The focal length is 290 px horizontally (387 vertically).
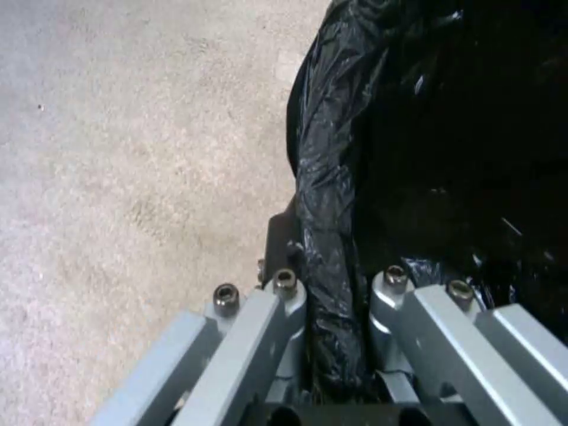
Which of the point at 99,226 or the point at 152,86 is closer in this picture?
the point at 99,226

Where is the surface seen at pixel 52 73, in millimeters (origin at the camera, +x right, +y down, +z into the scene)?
(-314, -145, 388)

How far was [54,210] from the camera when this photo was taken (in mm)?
326

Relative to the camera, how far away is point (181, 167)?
1.135 feet

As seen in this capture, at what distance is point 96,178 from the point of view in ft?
1.11

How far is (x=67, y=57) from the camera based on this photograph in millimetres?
398

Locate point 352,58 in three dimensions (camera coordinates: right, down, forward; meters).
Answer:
(0.030, -0.051, 0.125)

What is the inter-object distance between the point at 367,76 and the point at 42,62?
1.546 feet

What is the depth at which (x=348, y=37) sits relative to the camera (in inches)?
4.99

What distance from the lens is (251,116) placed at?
37.2 centimetres

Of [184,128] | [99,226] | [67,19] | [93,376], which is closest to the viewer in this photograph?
[93,376]

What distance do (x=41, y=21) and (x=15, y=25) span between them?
0.03 meters

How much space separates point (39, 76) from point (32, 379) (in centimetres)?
29.7

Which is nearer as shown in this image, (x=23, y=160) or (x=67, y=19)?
(x=23, y=160)

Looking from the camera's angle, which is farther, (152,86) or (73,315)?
(152,86)

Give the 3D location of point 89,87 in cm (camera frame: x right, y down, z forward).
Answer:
(-25.9, -12.9, 38.2)

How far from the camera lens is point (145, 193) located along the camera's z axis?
334 mm

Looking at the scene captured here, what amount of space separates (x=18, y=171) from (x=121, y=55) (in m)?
0.17

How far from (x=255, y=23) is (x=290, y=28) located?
0.05m

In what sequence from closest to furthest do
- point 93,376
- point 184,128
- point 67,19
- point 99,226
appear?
point 93,376, point 99,226, point 184,128, point 67,19

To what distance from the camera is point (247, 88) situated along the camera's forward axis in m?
0.39

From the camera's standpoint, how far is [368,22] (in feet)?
0.41

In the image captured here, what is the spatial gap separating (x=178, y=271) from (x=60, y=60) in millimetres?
299
